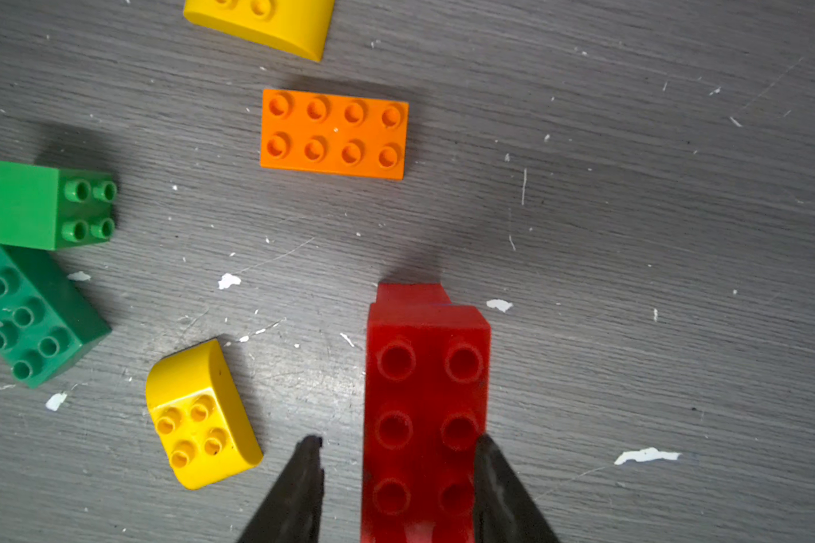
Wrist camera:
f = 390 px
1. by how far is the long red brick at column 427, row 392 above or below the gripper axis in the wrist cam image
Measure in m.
0.016 m up.
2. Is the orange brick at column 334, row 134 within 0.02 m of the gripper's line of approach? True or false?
False.
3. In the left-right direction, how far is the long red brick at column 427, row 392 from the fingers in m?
0.005 m right.
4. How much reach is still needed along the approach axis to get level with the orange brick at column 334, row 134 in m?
0.101 m.
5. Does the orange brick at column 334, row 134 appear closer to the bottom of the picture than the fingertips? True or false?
False.
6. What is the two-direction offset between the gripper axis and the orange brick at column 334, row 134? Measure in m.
0.031 m left, then 0.050 m up.
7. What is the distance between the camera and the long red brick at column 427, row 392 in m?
0.091 m.
